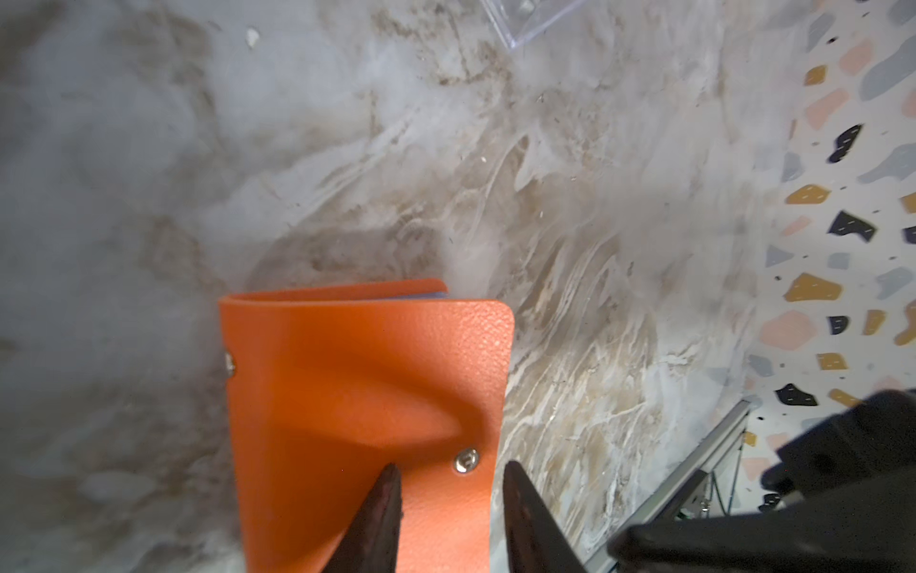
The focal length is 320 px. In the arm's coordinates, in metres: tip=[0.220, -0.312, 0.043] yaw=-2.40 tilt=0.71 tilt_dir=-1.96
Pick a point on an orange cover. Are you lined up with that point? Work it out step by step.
Orange cover: pixel (367, 383)
Going straight down, the gripper lands at: (436, 475)
Error right in the picture ≈ -0.020 m
Error up in the picture ≈ 0.032 m
Picture right, in the arm's axes = (cos(yaw), sin(yaw)) = (cos(-2.40), sin(-2.40)) = (-0.737, -0.675)
Picture up, in the arm's axes = (-sin(yaw), cos(yaw)) = (0.675, -0.737)
Move = error right × picture right + error up × picture up = -0.020 × (-0.737, -0.675) + 0.032 × (0.675, -0.737) = (0.036, -0.010) m
New position = tip + move = (0.220, -0.312) + (0.036, -0.010) = (0.256, -0.322) m
Length of the move = √(0.036² + (-0.010)²) = 0.037 m
Lined up (within 0.02 m)? 0.037 ≥ 0.02, so no
